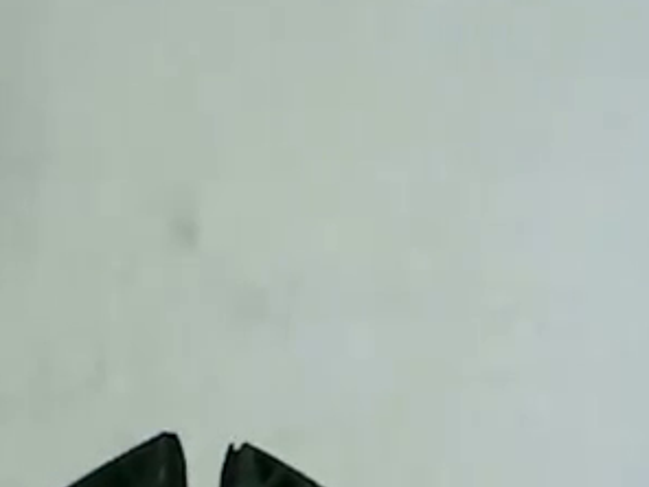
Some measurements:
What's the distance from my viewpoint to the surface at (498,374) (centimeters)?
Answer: Depth: 23.8 centimeters.
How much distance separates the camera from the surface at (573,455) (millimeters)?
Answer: About 242 millimeters from the camera.
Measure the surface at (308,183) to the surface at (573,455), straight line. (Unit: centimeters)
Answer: 9.1 centimeters or so.
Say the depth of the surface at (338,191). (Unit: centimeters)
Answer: Depth: 23.1 centimeters.
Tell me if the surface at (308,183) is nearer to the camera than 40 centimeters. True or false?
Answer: true
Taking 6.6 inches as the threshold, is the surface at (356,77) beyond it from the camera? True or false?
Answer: true
